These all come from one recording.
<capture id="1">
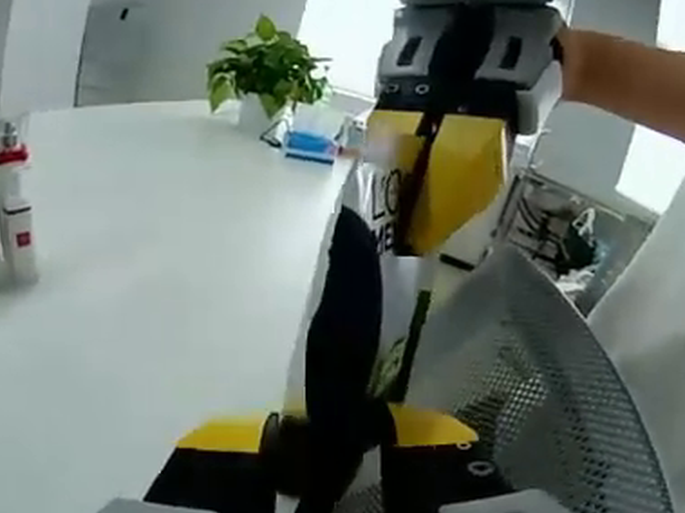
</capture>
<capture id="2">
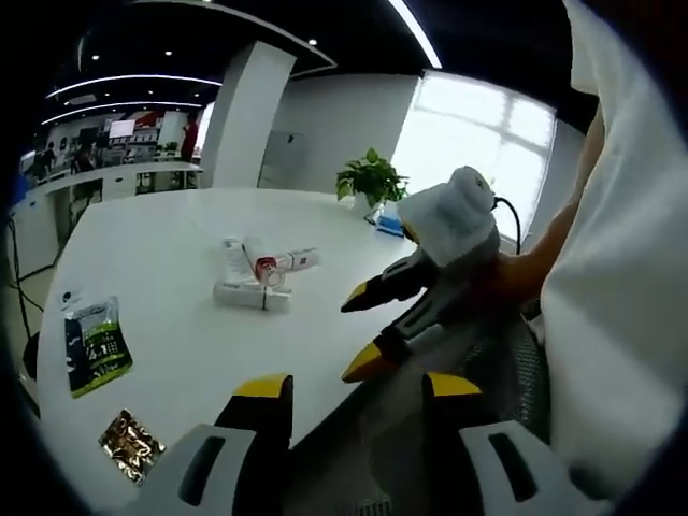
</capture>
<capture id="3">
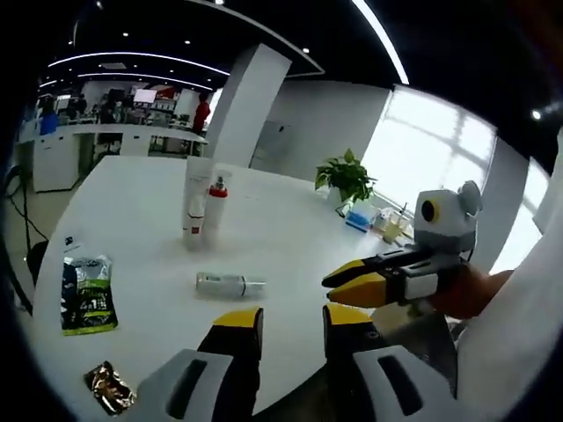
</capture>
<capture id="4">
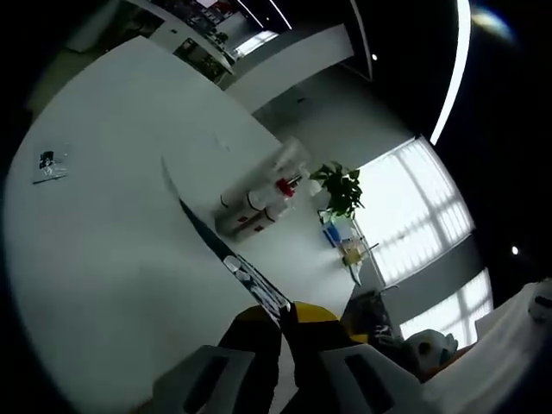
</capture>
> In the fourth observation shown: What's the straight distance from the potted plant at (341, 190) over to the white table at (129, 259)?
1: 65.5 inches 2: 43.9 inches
2
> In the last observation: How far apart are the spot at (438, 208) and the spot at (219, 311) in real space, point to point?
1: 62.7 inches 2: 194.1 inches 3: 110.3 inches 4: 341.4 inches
3
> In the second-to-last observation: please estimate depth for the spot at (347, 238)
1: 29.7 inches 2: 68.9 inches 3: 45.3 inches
1
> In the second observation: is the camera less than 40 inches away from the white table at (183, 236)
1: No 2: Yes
2
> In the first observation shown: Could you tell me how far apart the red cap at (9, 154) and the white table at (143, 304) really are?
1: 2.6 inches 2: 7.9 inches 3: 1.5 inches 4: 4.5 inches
2
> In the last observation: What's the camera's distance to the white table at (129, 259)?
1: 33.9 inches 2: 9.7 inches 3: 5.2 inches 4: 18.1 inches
3
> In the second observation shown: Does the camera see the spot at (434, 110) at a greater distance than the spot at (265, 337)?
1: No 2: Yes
2
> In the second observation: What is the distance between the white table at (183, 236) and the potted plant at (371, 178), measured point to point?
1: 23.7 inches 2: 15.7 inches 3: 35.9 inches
3
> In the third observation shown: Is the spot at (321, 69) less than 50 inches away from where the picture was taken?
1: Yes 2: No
2
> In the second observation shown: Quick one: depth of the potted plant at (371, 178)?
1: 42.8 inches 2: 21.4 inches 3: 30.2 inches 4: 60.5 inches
1
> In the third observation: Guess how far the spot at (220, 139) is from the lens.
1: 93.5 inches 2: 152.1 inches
1
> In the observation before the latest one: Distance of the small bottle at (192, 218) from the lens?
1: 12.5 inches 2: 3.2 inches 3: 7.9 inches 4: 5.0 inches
1
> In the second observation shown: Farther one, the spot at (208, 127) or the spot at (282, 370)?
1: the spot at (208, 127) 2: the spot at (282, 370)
1
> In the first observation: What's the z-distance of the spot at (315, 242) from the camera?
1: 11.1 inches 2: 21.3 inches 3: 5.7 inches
2
